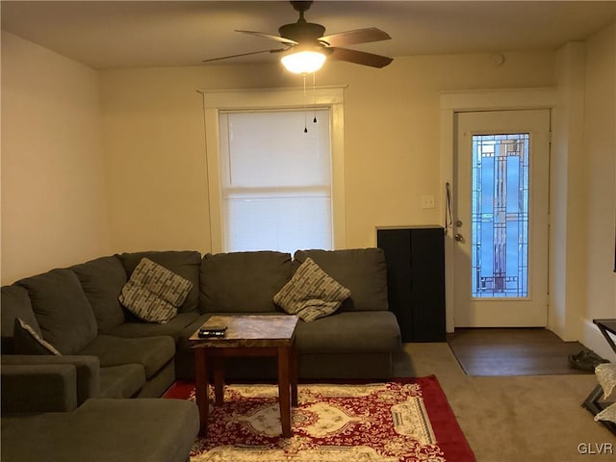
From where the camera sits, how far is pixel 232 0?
3078mm

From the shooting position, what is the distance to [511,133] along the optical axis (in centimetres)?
465

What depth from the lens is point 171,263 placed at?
4297mm

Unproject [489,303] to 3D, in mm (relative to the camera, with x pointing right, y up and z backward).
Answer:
(1699, -681, -4828)

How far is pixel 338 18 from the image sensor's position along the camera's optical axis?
3.49m

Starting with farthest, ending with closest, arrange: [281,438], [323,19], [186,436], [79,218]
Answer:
[79,218], [323,19], [281,438], [186,436]

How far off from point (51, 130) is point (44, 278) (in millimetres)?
1341

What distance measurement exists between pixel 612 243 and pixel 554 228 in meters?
0.76

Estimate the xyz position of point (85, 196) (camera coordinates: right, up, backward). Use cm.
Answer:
(-195, 30, -451)

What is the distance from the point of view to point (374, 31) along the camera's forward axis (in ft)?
9.22

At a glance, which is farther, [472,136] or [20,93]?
[472,136]

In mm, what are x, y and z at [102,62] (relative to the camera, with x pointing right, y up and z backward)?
(-1783, 1466, -4473)

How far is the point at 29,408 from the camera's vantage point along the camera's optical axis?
237cm

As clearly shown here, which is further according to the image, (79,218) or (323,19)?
(79,218)

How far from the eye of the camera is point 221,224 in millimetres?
4883

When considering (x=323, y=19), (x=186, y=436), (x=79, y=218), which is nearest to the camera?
(x=186, y=436)

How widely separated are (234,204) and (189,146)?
2.23 feet

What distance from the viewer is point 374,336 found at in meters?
3.54

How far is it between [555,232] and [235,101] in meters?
3.11

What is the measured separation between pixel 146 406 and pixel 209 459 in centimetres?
55

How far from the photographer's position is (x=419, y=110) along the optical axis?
466 cm

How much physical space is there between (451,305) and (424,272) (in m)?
0.60

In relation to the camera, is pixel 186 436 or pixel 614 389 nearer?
pixel 186 436
